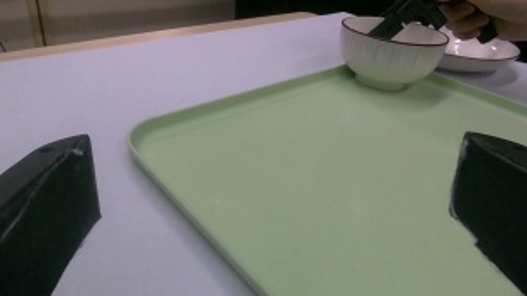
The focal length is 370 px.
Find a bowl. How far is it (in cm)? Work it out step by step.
Location: (393, 62)
Opposite edges: (341, 46), (437, 63)
Size in pixels = sqrt((437 - 341)^2 + (63 - 46)^2) = 97 px
Real size: about 10.2 cm
Distance = focal length * real size / size in pixels = 370 * 10.2 / 97 = 38.9 cm
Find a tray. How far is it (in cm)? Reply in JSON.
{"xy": [303, 167], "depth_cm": 28.1}
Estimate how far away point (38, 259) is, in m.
0.065
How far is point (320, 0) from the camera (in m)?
1.142
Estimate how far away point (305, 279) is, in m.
0.195
